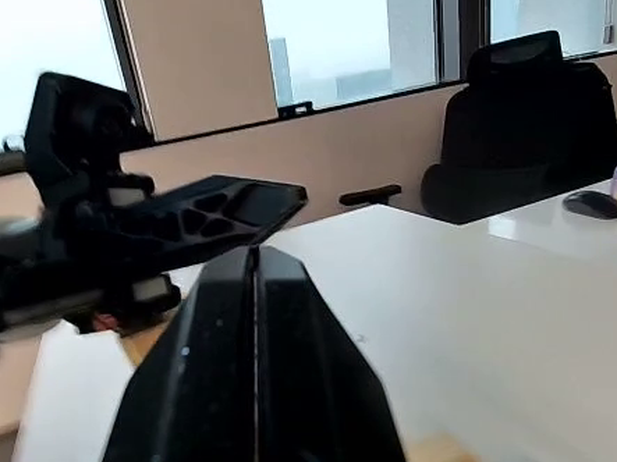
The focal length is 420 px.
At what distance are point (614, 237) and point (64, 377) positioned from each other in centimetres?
83.0

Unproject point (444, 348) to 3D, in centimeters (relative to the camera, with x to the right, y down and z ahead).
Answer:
(15.2, 13.3, 49.2)

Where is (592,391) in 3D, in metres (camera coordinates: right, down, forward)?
(0.251, 0.143, 0.402)

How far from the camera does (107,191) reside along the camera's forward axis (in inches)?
6.76

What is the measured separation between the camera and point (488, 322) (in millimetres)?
527

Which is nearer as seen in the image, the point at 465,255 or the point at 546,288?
the point at 546,288

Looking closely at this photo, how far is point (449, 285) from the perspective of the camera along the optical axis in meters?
0.63

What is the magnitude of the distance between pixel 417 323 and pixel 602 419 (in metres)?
0.21

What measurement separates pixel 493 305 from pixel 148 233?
50.8 cm

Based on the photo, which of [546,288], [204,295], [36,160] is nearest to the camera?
[204,295]

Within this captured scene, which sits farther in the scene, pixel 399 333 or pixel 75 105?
pixel 399 333

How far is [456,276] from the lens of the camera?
2.144 ft

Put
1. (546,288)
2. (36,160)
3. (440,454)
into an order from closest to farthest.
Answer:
(36,160) < (440,454) < (546,288)

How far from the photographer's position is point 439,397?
0.42 meters

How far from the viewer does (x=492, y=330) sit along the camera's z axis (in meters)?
0.51

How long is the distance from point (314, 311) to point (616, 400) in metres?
0.43

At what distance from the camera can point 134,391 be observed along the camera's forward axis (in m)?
0.06

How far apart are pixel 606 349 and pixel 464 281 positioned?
0.20 m

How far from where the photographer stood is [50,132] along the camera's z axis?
163mm

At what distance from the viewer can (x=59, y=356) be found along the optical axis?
604mm

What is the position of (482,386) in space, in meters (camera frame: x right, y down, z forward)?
(0.167, 0.151, 0.428)

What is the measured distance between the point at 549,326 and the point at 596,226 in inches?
13.11

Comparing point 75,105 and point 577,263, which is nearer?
point 75,105
